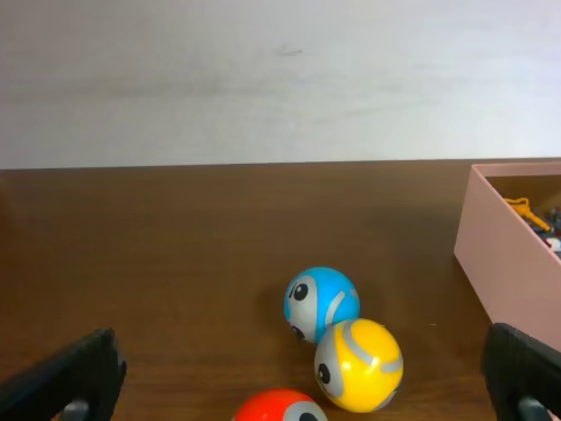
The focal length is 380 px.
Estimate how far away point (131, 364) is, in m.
0.29
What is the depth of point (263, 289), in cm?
36.6
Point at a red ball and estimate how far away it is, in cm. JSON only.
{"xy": [277, 404], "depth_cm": 20.4}
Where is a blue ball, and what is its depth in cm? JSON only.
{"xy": [321, 299], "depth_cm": 27.7}
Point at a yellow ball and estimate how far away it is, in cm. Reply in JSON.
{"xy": [358, 352], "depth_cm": 23.4}
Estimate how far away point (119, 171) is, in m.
0.62
